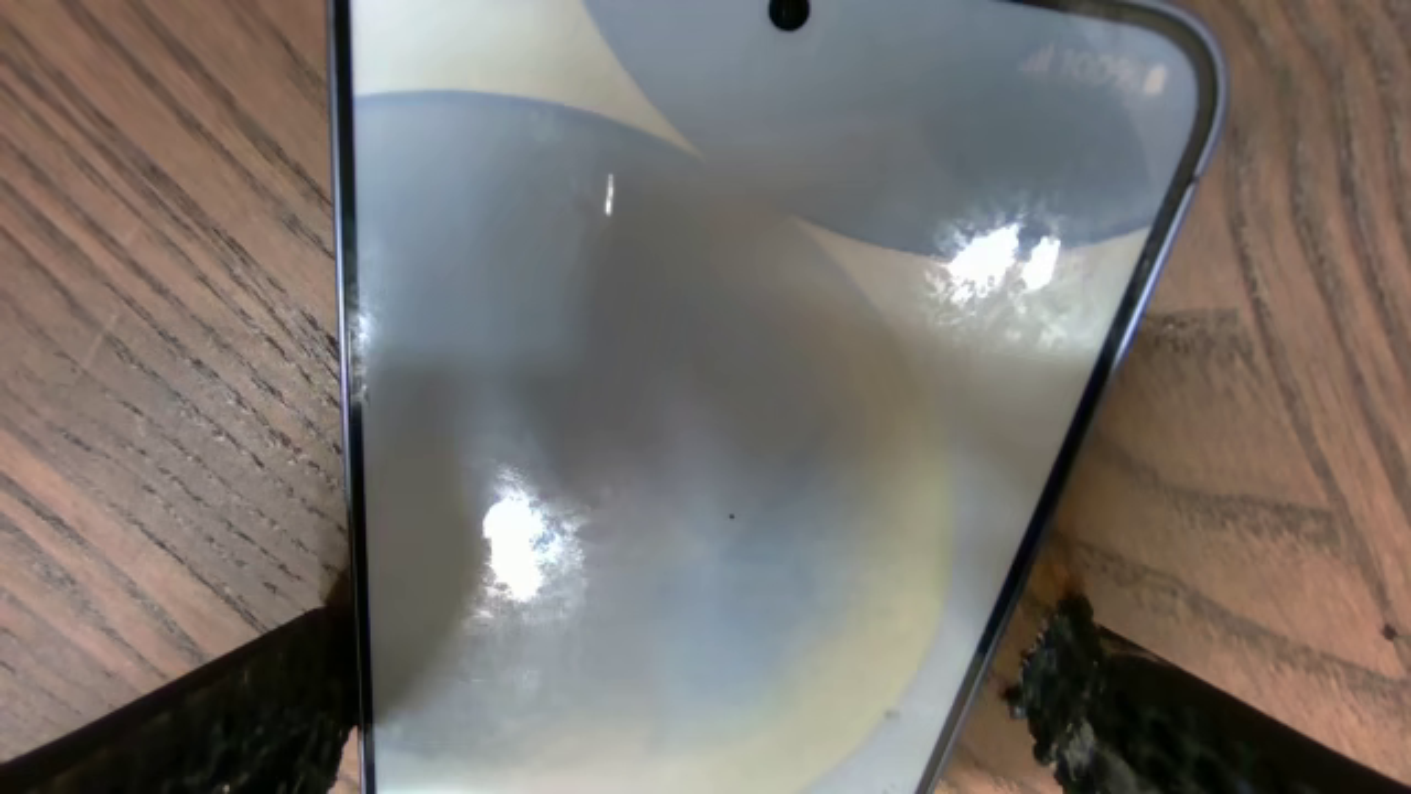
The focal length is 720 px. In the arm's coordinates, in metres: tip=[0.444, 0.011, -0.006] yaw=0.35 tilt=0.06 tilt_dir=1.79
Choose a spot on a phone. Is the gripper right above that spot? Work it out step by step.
Phone: at (757, 232)
Going straight down, the gripper lands at: (700, 651)
Gap right in the image ≈ 0.006 m
Gap up in the image ≈ 0.056 m
Image right, in the arm's axes = (cos(yaw), sin(yaw)) = (cos(0.35), sin(0.35)) = (0.939, 0.343)
Image up, in the arm's axes = (-sin(yaw), cos(yaw)) = (-0.343, 0.939)
Move = gap right × image right + gap up × image up = 0.006 × (0.939, 0.343) + 0.056 × (-0.343, 0.939) = (-0.014, 0.055) m
Goal = tip + move = (0.444, 0.011) + (-0.014, 0.055) = (0.430, 0.066) m
Distance to move = √((-0.014)² + 0.055²) = 0.057 m
Lined up (within 0.02 m)? 0.057 ≥ 0.02, so no
